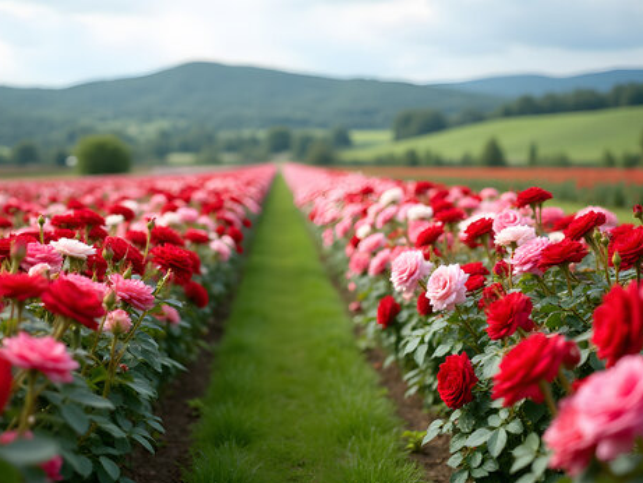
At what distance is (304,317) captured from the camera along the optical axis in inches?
250

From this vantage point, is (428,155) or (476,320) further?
(428,155)

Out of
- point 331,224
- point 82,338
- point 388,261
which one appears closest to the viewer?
point 82,338

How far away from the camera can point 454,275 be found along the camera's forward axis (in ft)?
7.43

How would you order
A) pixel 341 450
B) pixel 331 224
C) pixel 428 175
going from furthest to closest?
pixel 428 175 > pixel 331 224 > pixel 341 450

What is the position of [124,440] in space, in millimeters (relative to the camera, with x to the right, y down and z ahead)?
(-712, 719, 1992)

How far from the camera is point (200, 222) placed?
5.28 m

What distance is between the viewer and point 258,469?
3.16m

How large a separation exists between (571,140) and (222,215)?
50856 mm

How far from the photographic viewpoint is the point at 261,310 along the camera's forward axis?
21.2 ft

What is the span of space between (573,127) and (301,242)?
48.8m

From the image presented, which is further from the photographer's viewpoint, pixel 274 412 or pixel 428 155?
pixel 428 155

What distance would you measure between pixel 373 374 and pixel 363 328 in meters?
1.34

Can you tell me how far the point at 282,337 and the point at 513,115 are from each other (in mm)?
76085

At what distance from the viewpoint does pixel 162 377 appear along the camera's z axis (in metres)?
3.26

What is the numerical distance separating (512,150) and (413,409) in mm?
54765

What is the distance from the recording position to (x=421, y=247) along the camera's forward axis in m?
3.12

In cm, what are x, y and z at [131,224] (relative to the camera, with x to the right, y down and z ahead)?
(-165, -15, 480)

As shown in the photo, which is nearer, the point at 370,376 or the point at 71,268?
the point at 71,268

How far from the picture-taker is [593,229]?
237cm

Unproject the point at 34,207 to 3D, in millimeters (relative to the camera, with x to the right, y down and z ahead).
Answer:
(-2769, -329, 5247)

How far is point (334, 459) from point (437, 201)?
1853mm

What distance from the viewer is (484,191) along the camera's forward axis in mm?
5907
